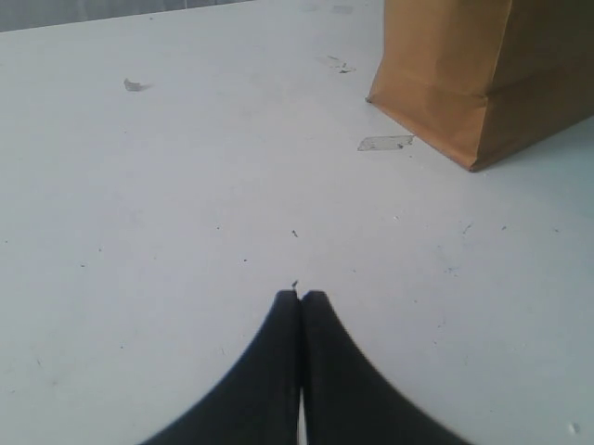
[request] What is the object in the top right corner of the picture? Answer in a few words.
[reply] A brown paper bag
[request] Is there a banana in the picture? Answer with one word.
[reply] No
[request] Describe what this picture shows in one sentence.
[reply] A dark gripper points out over a worn, marked white surface with part of a brown paper bag standing at the top right.
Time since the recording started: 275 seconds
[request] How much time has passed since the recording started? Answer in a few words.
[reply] 275 seconds
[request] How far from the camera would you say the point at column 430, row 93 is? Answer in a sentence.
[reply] The point at column 430, row 93 sits 14.7 inches from the camera.
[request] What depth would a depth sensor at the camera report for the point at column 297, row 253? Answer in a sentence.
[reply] Looking through the camera, the point at column 297, row 253 is about 11.9 inches away.
